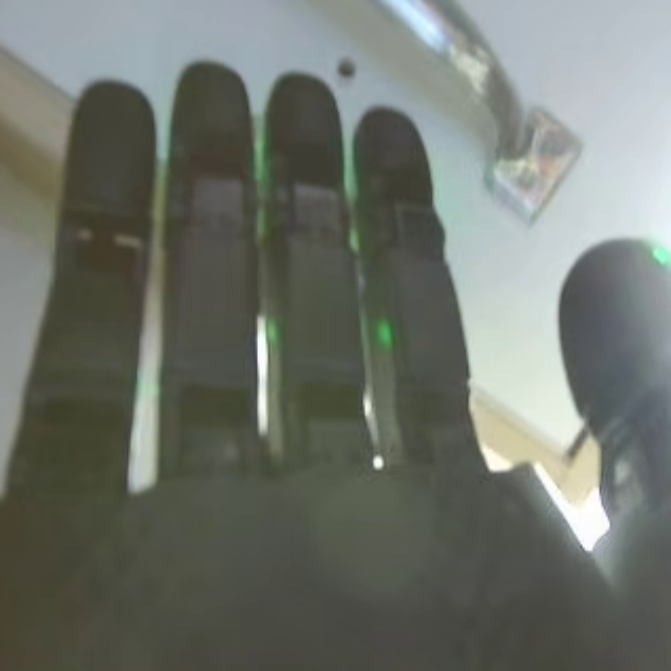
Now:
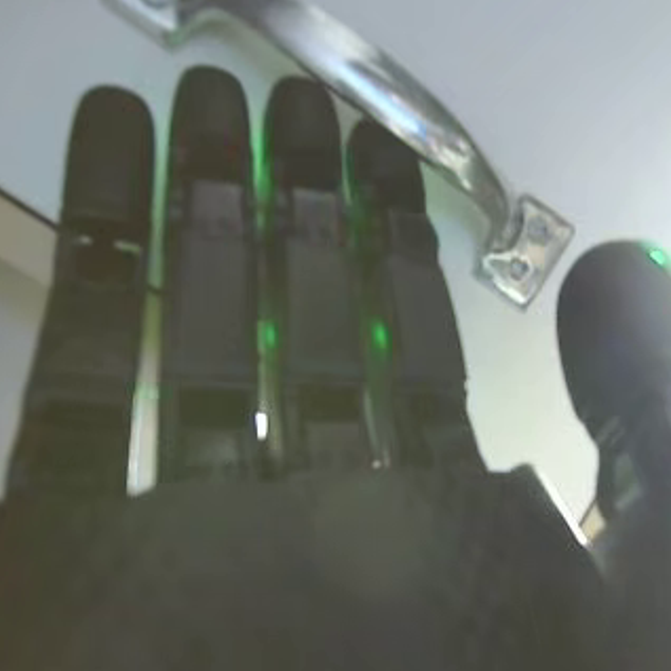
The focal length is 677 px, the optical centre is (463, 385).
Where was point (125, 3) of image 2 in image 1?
out of view
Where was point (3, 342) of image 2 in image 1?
[19, 271]
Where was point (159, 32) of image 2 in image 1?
out of view
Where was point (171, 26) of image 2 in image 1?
out of view
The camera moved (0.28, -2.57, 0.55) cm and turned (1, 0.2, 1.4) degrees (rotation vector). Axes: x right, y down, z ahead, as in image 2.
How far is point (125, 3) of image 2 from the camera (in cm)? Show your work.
Match in image 1: out of view, so can't triangulate
Estimated depth ≈ 17.9 cm
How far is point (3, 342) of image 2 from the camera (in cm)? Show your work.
Match in image 1: (19, 271)
Lens distortion: too large to triangulate
Estimated depth ≈ 34.0 cm
